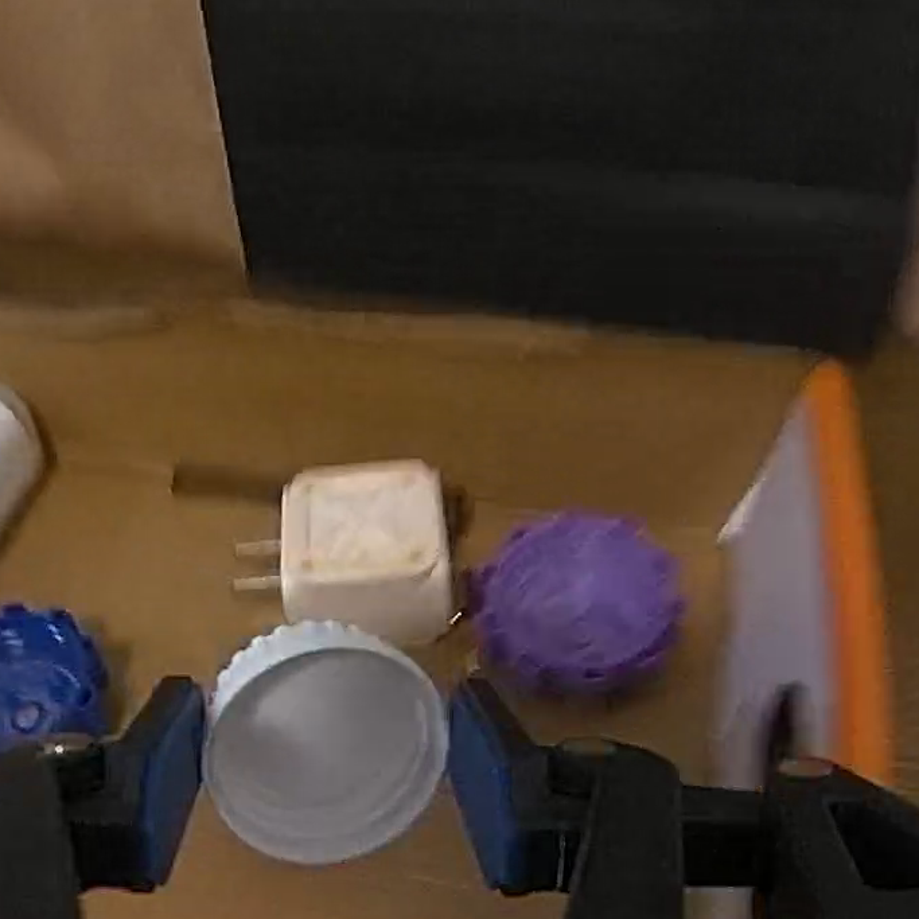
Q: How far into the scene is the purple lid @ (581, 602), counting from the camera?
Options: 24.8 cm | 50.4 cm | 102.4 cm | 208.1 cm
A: 24.8 cm
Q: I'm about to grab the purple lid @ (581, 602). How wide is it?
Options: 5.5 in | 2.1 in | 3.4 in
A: 2.1 in
